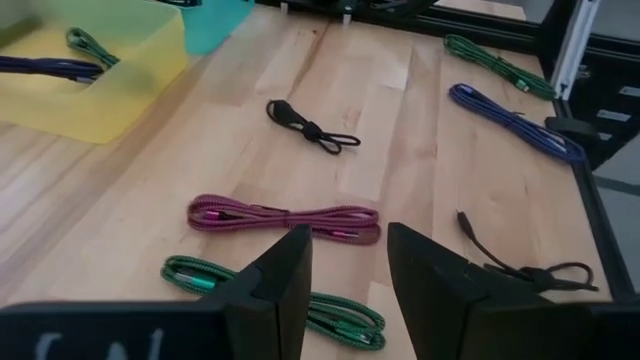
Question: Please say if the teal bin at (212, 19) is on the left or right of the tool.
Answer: Left, no doubt.

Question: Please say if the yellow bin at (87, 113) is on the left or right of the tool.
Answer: Left, no doubt.

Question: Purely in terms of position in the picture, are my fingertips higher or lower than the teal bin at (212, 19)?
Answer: The fingertips are lower in the picture.

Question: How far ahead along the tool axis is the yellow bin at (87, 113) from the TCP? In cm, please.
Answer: 20.3 centimeters or so.

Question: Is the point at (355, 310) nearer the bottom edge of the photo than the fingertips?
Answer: Yes.

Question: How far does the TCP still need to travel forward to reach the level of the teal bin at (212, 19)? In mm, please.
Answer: The teal bin at (212, 19) is 381 millimeters ahead.

